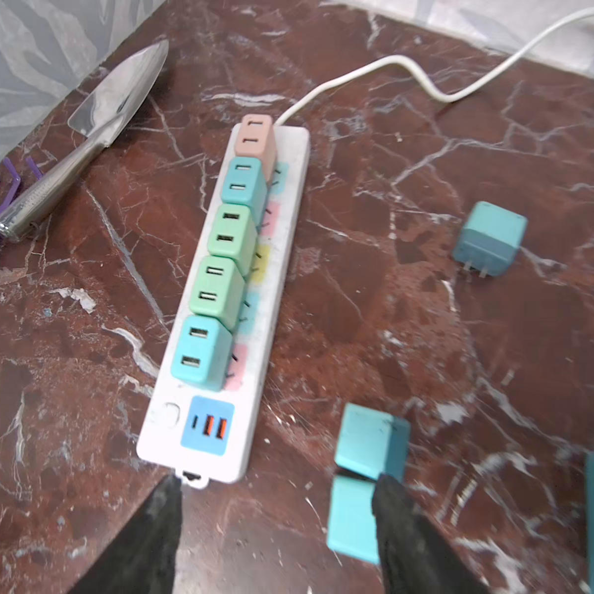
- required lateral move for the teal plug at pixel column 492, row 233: Right.
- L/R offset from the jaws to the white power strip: 5.5 centimeters to the left.
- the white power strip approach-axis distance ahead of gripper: 9.9 centimeters.
